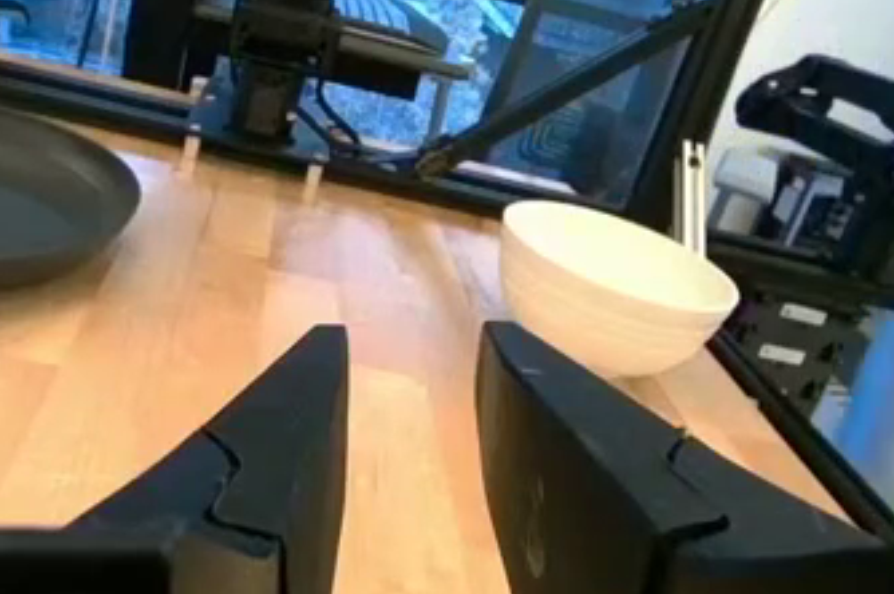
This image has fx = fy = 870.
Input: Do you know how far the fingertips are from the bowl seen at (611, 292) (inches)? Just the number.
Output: 16.3
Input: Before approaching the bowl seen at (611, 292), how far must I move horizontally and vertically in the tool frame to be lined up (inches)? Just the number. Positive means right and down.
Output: 5.7, 6.2
